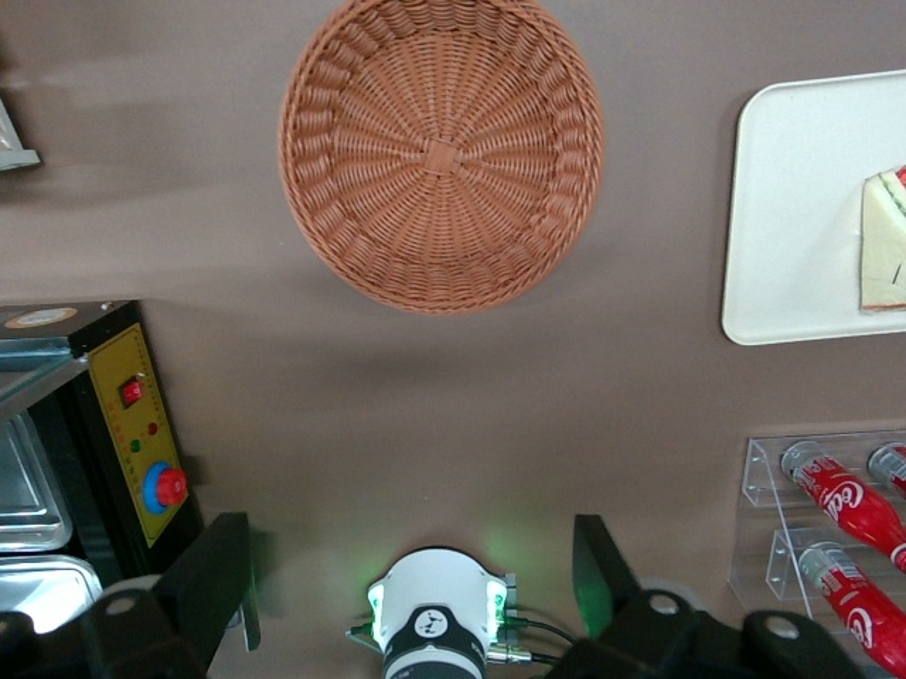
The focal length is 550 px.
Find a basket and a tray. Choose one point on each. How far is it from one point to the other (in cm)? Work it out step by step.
Basket: at (442, 123), depth ≈ 52.2 cm
Tray: at (816, 137), depth ≈ 53.5 cm
Offset across the image ≈ 36.6 cm
Depth offset = 53.5 - 52.2 = 1.3 cm
Total distance = √(offset across the image² + depth offset²) = √(36.6² + 1.3²) = 36.6 cm
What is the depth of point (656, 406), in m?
0.649
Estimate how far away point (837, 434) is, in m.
0.659
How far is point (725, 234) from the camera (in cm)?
57.2
